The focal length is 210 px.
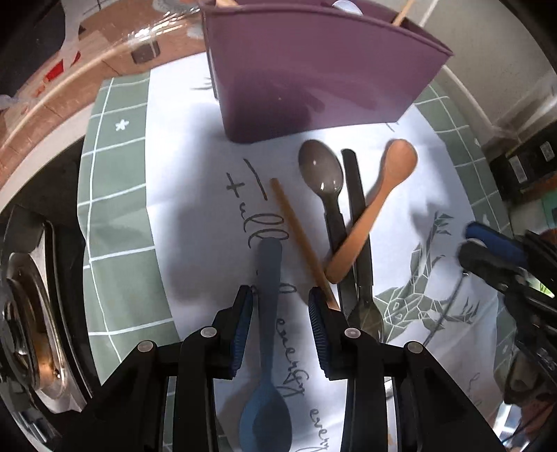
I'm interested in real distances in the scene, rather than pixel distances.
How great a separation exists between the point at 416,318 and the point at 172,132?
24.3cm

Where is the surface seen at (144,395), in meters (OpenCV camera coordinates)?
(-0.041, 0.048, 0.041)

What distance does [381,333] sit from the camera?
0.419 feet

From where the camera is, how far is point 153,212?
127mm

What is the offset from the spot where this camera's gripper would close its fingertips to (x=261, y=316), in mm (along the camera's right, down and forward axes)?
(-11, 15, -7)

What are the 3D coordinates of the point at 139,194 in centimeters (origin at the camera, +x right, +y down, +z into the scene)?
(-9.9, -2.9, 12.7)

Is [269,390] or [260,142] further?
[260,142]

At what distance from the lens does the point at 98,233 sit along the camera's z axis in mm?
107

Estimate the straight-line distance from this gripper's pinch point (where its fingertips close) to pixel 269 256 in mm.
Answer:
22

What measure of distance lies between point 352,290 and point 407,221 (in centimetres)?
7.5

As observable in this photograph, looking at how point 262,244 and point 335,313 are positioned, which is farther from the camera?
point 262,244

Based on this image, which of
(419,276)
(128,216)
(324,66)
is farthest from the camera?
(419,276)

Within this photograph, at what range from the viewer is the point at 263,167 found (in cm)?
14.5

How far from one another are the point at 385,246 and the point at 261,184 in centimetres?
9.9

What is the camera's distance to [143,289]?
11.1 cm

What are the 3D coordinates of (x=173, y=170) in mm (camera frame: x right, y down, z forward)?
(-76, -46, 136)

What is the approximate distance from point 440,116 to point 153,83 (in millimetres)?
339

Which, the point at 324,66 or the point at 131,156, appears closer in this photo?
the point at 324,66

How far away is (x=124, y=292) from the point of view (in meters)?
0.104

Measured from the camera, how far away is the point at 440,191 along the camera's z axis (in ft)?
0.534

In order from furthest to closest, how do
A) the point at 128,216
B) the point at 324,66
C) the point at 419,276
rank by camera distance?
1. the point at 419,276
2. the point at 128,216
3. the point at 324,66

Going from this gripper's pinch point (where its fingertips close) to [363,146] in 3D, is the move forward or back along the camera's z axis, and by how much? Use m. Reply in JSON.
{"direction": "forward", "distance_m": 0.030}

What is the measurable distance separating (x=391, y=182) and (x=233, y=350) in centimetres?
15.5

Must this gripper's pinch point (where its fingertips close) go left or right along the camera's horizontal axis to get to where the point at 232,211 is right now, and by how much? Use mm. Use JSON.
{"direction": "left", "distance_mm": 30}

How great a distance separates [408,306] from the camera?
0.442 feet

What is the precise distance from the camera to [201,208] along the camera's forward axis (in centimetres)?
13.3

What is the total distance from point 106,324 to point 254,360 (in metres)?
0.098
